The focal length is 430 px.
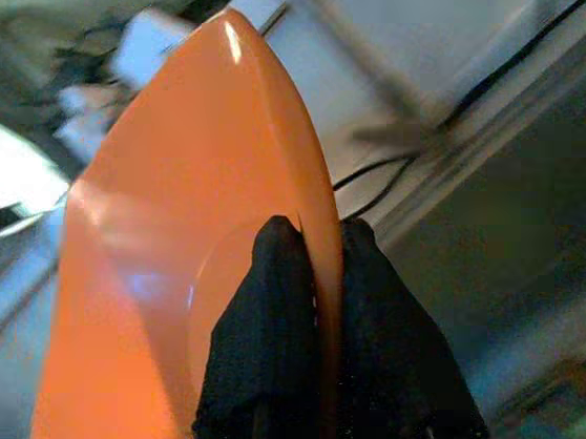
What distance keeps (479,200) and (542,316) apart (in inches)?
4.71

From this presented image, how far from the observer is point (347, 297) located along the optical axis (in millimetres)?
72

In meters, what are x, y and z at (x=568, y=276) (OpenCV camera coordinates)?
(0.237, 0.049, 0.367)

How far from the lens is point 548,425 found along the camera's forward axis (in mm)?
330

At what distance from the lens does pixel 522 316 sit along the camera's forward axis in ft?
1.24

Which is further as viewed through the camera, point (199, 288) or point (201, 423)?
point (199, 288)

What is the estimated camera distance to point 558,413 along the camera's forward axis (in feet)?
1.08

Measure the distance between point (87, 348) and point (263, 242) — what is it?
154 mm

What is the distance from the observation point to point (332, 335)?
7.5 centimetres

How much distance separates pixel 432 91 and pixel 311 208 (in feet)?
1.27

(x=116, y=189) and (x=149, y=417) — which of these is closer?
(x=149, y=417)

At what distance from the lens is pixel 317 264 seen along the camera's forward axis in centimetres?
7.9

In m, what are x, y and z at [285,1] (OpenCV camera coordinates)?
(-0.007, -0.196, 0.371)

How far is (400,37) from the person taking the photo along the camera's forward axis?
0.41 meters

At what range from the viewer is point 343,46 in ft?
1.21

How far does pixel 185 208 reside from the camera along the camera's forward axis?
0.18 m

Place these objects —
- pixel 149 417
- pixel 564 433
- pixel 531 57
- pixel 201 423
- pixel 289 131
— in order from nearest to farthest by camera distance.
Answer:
1. pixel 201 423
2. pixel 289 131
3. pixel 149 417
4. pixel 564 433
5. pixel 531 57

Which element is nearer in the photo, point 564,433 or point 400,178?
point 564,433

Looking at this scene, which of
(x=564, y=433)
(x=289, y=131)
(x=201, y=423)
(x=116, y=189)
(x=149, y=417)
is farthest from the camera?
(x=564, y=433)

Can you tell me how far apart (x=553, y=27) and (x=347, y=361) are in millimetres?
447

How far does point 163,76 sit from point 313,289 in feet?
0.39

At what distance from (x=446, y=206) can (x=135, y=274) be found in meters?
0.26

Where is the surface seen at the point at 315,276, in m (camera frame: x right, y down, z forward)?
(0.004, 0.010, 0.078)
